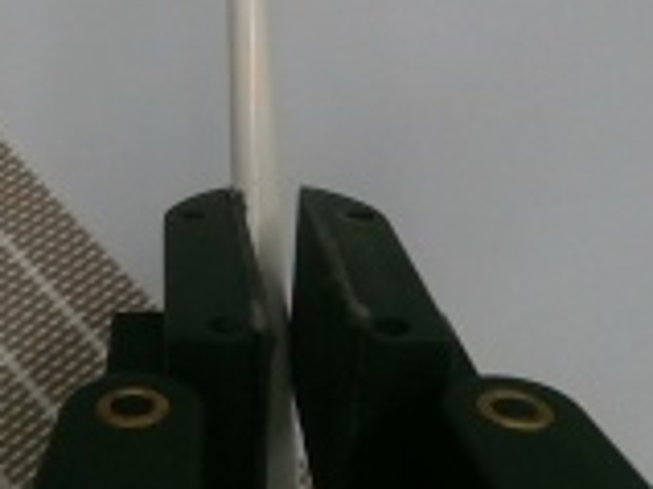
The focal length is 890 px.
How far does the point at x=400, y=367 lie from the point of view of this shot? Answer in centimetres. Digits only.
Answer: 7.8
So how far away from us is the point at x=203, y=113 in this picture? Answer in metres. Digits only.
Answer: 0.176
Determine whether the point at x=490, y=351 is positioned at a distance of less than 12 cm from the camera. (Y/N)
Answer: N
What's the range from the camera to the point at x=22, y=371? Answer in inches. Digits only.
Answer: 5.7
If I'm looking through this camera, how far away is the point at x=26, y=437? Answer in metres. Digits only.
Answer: 0.139
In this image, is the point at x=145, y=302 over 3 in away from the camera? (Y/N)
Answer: Y
